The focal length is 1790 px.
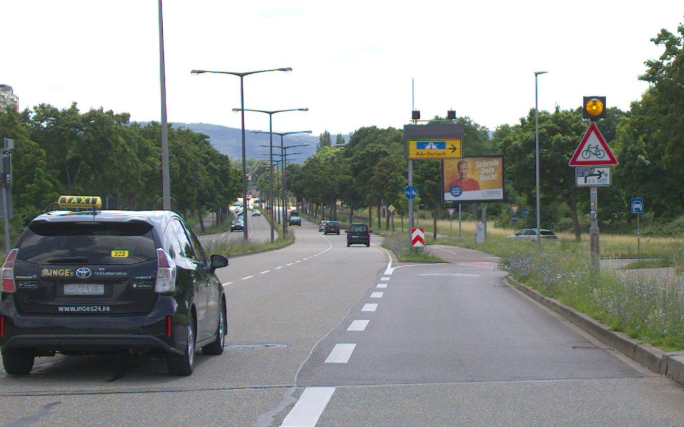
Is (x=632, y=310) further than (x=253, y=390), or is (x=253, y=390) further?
(x=632, y=310)

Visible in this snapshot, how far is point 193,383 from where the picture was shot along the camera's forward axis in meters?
16.0

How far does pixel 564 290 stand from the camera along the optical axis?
34847 mm

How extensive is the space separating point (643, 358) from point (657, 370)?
4.86 feet

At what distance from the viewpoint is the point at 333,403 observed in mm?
14379

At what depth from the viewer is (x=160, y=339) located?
50.2 ft

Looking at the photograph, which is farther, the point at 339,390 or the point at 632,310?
the point at 632,310

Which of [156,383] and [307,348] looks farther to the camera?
[307,348]

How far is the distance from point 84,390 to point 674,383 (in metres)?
5.38

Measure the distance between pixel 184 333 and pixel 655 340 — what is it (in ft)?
21.6

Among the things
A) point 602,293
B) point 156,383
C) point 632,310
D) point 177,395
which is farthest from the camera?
point 602,293

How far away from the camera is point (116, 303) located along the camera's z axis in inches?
606

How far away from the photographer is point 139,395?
48.3ft

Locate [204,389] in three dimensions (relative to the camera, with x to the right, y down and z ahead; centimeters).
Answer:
(-119, 151, 1539)

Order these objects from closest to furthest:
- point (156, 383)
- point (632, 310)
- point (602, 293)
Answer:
1. point (156, 383)
2. point (632, 310)
3. point (602, 293)

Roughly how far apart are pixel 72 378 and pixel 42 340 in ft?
3.47

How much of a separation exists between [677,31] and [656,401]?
6503 centimetres

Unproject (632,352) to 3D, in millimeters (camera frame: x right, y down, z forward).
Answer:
(3333, 1583, 20429)

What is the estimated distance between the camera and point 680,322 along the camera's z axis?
729 inches

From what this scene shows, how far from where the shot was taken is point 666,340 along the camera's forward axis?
19523 mm

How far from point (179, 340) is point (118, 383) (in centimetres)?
78

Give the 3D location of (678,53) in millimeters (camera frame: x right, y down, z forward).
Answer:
(14472, -6867, 76927)

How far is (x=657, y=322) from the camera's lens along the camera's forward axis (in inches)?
821
